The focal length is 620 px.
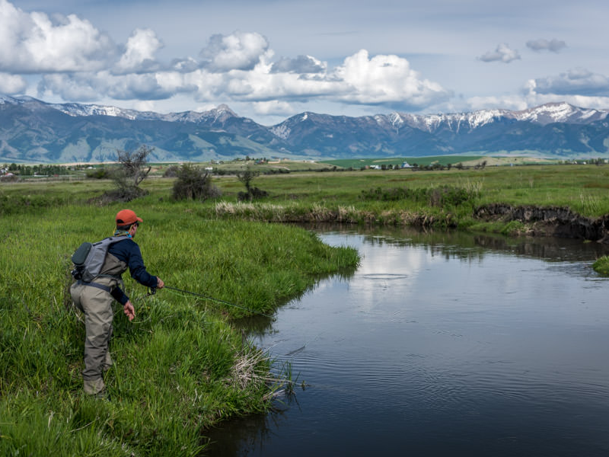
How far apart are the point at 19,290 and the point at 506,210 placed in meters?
34.6

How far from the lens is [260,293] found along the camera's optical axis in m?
18.1

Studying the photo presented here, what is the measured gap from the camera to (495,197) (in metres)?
44.5

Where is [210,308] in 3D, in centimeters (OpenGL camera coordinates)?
(-250, -213, -1634)

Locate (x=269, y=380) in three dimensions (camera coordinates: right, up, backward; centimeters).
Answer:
(-63, -276, -1118)

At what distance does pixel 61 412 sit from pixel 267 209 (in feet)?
126

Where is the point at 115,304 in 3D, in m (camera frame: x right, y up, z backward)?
(-3.27, -1.31, -10.62)

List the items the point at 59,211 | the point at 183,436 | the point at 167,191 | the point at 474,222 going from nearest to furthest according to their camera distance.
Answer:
the point at 183,436 < the point at 59,211 < the point at 474,222 < the point at 167,191

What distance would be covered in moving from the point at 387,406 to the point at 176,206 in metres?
41.5

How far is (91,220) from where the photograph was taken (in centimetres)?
2985

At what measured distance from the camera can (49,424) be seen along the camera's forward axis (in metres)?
7.09

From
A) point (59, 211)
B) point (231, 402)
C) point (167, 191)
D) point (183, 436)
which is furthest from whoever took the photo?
point (167, 191)

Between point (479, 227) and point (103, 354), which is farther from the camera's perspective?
point (479, 227)

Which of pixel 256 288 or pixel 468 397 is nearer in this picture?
pixel 468 397

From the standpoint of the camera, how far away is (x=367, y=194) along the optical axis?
5346 cm

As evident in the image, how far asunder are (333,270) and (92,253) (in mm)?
16654

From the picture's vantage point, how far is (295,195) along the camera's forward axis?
6137cm

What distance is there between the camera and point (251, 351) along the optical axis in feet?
38.6

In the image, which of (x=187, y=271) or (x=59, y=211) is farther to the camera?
(x=59, y=211)

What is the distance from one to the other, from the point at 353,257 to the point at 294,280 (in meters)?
6.08

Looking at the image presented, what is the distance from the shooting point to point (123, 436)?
26.9 feet

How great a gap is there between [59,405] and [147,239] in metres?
15.8

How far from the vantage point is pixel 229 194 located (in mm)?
60461
